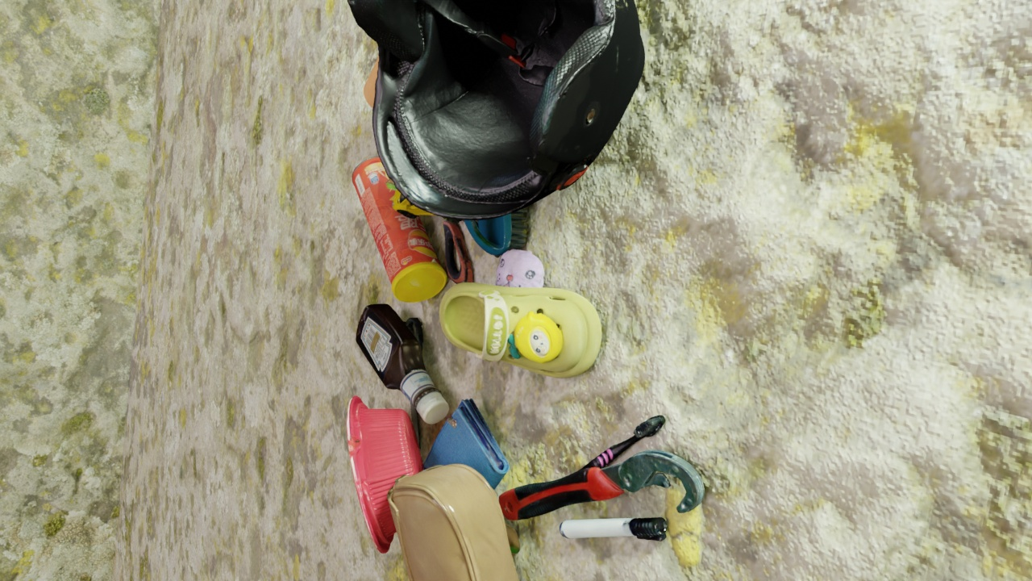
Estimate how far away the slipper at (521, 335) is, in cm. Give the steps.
Opposite edges: (440, 304), (602, 344)
True span across the line of sight ≈ 16.8 cm
Span in pixels = √((602 − 440)² + (344 − 304)²) = 167 px
Focal length ≈ 740 px
Depth = focal length × true span ÷ span in pixels = 740 × 16.8 ÷ 167 = 74.4 cm
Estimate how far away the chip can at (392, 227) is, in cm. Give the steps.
Opposite edges: (362, 162), (427, 299)
True span across the line of sight ≈ 20.3 cm
Span in pixels = √((427 − 362)² + (299 − 162)²) = 152 px
Depth = focal length × true span ÷ span in pixels = 740 × 20.3 ÷ 152 = 98.8 cm
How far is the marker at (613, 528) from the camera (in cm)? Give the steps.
Opposite edges: (559, 528), (667, 528)
True span across the line of sight ≈ 10.1 cm
Span in pixels = 667 − 559 = 108 px
Depth = focal length × true span ÷ span in pixels = 740 × 10.1 ÷ 108 = 69.2 cm
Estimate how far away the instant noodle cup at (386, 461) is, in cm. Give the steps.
Opposite edges: (355, 396), (385, 553)
True span across the line of sight ≈ 19.7 cm
Span in pixels = √((385 − 355)² + (553 − 396)²) = 160 px
Depth = focal length × true span ÷ span in pixels = 740 × 19.7 ÷ 160 = 91.1 cm
